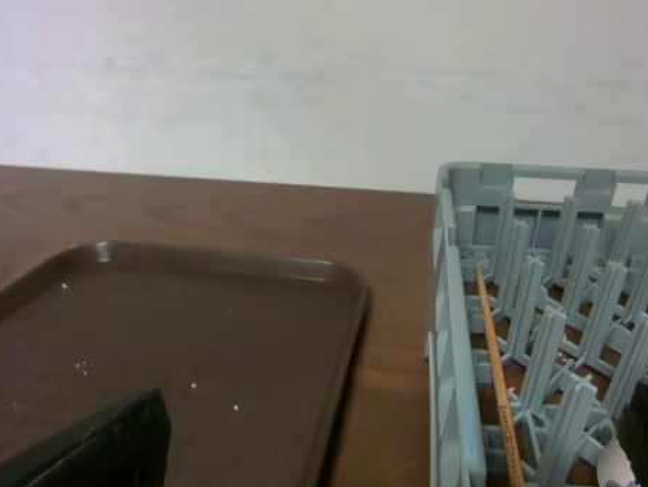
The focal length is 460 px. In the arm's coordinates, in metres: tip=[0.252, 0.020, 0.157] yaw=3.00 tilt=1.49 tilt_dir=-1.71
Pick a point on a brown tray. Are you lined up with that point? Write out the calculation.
Brown tray: at (130, 316)
Spot straight below the gripper: below the picture
Offset right in the picture ≈ -0.212 m
Offset up in the picture ≈ 0.239 m
Picture right, in the arm's axes = (cos(yaw), sin(yaw)) = (cos(3.00), sin(3.00)) = (-0.990, 0.141)
Picture up, in the arm's axes = (-sin(yaw), cos(yaw)) = (-0.141, -0.990)
Move = offset right × picture right + offset up × picture up = -0.212 × (-0.990, 0.141) + 0.239 × (-0.141, -0.990) = (0.176, -0.267) m
Goal = tip + move = (0.252, 0.020) + (0.176, -0.267) = (0.428, -0.247) m
Length of the move = √(0.176² + (-0.267)²) = 0.320 m
Lined up (within 0.02 m)? 0.320 ≥ 0.02, so no
